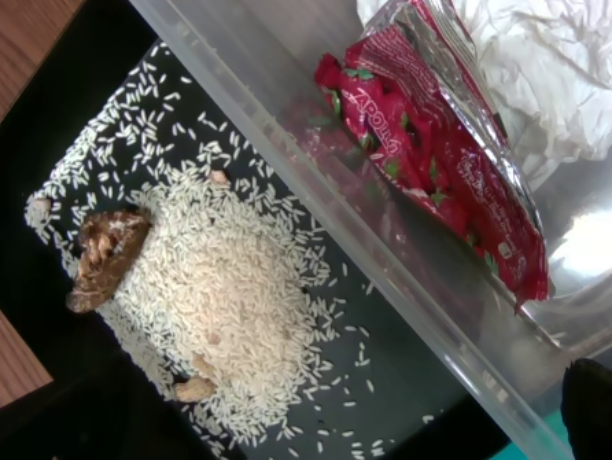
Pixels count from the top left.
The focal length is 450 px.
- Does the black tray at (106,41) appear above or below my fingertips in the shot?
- The black tray at (106,41) appears above the fingertips in the shot.
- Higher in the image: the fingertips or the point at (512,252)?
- In the image, the point at (512,252) appears higher than the fingertips.
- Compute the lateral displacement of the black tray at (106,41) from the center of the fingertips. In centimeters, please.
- Around 12.6 cm to the left.
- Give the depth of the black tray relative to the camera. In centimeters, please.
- That's 22.8 cm.
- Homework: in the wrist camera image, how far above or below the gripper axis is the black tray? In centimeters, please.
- Looks like 5.4 cm up.
